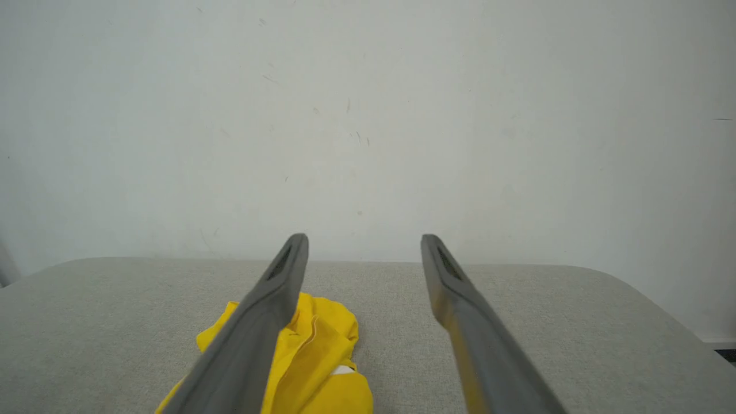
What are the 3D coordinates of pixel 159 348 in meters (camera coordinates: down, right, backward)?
(0.155, -0.225, -0.303)

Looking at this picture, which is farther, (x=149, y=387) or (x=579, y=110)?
(x=579, y=110)

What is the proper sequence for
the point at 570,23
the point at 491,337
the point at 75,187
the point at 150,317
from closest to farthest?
the point at 491,337, the point at 150,317, the point at 570,23, the point at 75,187

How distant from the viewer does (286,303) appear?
0.085 m

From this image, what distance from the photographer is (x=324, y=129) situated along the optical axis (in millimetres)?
568

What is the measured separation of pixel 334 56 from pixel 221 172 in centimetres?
35.1

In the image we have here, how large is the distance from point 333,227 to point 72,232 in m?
0.747

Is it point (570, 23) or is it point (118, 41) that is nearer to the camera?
point (570, 23)

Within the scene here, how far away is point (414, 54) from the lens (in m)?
0.499

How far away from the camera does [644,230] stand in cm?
55.6

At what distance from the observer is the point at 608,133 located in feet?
1.647

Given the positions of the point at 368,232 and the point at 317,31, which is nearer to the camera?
the point at 317,31

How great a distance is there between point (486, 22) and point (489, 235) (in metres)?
0.400

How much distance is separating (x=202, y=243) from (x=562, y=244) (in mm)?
830

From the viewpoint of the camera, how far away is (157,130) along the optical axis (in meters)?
0.613

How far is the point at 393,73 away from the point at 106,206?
0.776 meters

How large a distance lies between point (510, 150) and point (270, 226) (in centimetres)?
53.6

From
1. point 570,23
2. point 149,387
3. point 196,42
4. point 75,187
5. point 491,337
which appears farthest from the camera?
point 75,187

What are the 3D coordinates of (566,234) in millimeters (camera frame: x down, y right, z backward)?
(58, 416, -580)

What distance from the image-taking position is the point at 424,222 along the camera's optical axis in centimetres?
61.1

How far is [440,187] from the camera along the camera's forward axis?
58.0 centimetres

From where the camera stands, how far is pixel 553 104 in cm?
49.8

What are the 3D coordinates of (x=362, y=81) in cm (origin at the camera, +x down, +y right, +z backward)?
(-23.1, -0.6, -52.6)
